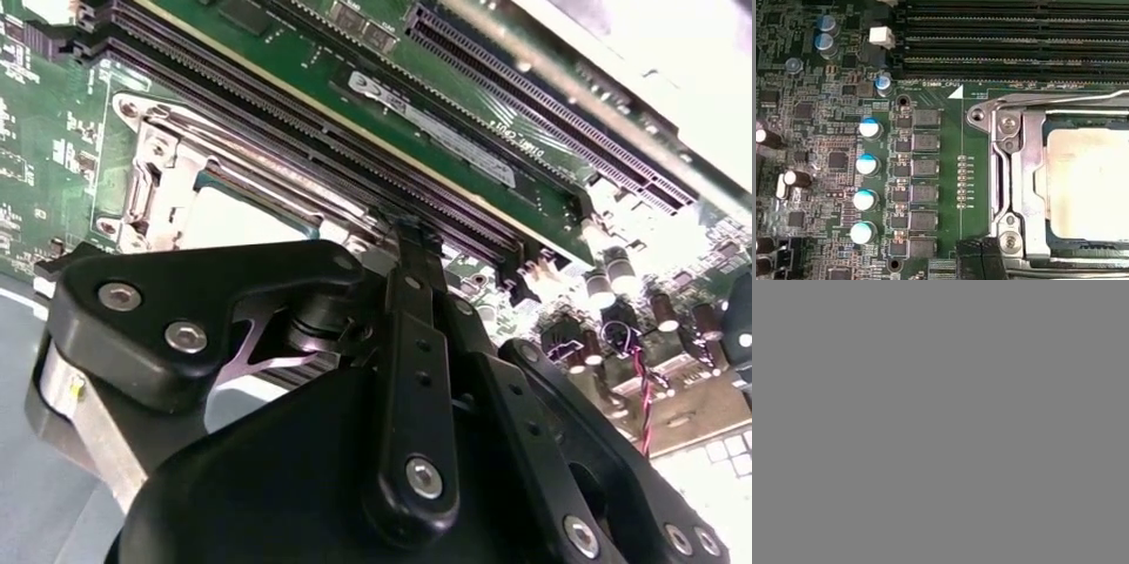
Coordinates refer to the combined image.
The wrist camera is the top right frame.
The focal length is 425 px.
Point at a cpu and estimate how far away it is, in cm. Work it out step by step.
Position in the image: (1095, 183)
Endpoints: (1092, 128), (1092, 241)
Size in the image = 241 − 128 = 113 px
True size ≈ 4.4 cm
Distance from the camera = focal length × true size ÷ size in the image = 425 × 4.4 ÷ 113 = 16.5 cm
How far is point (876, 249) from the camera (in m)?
0.17
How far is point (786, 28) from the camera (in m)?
0.19
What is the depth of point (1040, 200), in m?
0.17
